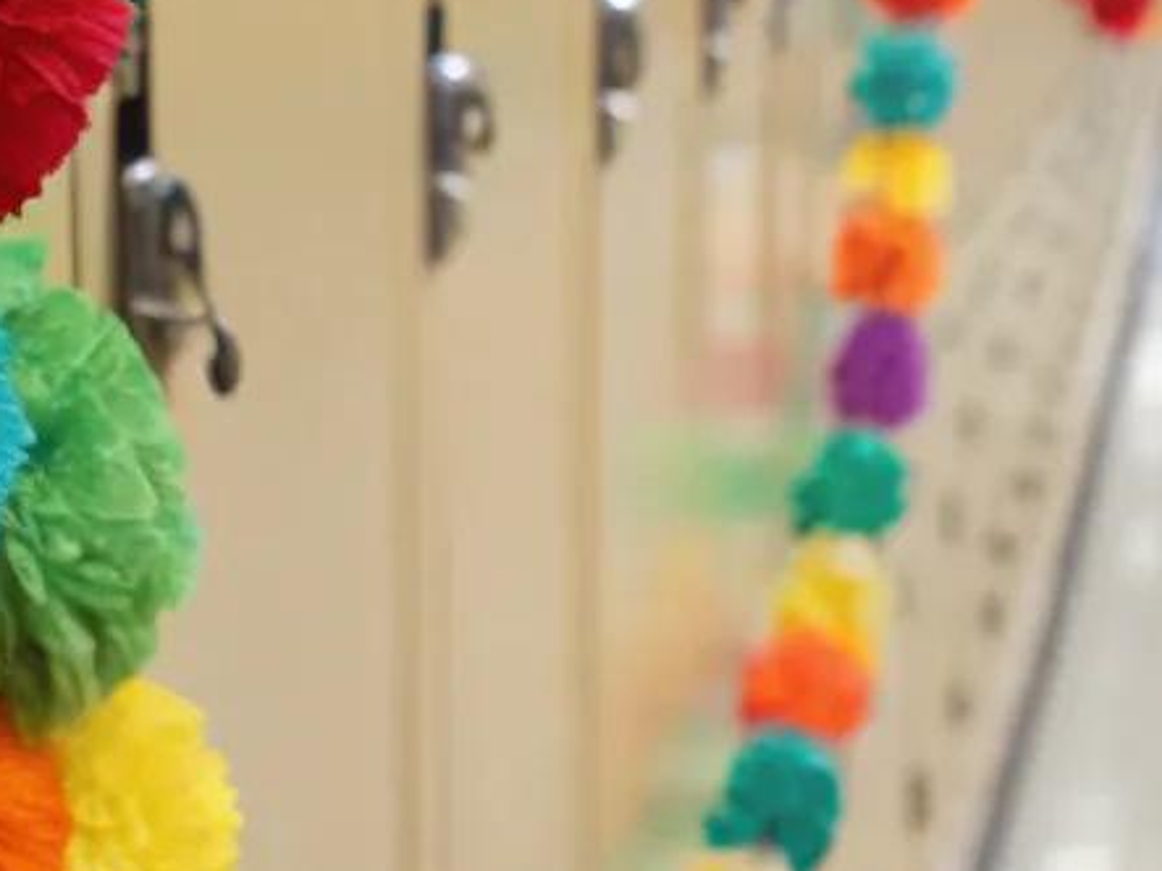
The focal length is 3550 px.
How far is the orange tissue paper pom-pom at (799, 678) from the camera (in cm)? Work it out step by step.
Edges: (743, 684), (873, 684)
True size ~ 11.1 cm
Apparent size = 873 - 743 = 130 px
Depth = focal length * true size / apparent size = 3550 * 11.1 / 130 = 303.1 cm
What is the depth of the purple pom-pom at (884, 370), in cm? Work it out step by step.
Edges: (879, 310), (879, 431)
True size ~ 12.0 cm
Apparent size = 431 - 310 = 121 px
Depth = focal length * true size / apparent size = 3550 * 12.0 / 121 = 352.1 cm
